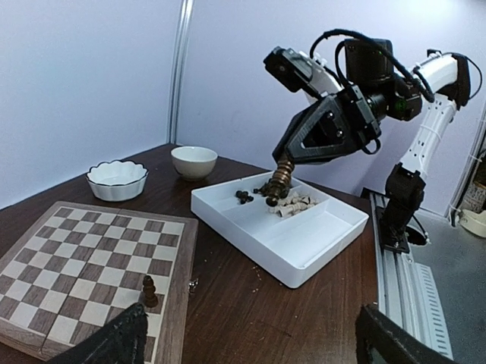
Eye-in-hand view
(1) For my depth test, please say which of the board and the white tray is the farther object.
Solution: the white tray
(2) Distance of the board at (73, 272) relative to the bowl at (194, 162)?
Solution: 36.6 cm
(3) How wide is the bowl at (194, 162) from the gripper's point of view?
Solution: 10.0 cm
